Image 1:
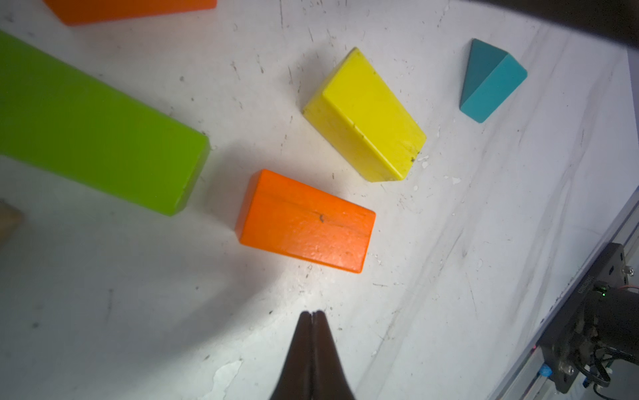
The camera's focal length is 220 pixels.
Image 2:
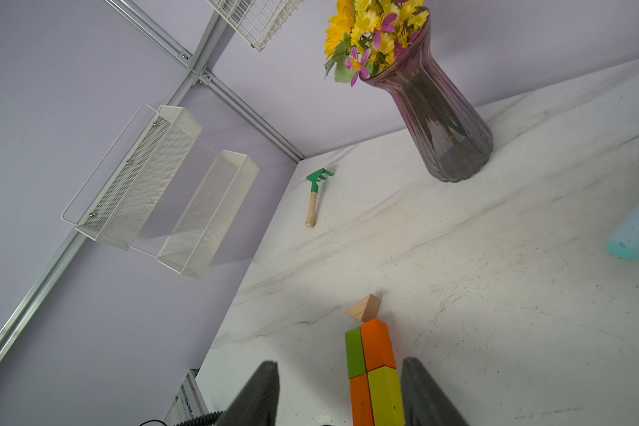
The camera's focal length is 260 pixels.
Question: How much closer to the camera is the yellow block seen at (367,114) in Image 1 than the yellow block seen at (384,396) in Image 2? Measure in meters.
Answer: 0.20 metres.

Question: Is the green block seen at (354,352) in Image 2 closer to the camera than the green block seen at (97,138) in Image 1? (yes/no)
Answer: No.

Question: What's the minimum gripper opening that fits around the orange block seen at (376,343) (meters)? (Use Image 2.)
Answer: 0.04 metres.

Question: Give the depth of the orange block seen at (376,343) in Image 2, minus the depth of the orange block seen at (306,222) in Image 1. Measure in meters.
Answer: 0.26 metres.

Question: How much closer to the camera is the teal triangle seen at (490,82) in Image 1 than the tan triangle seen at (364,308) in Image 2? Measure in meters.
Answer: 0.23 metres.

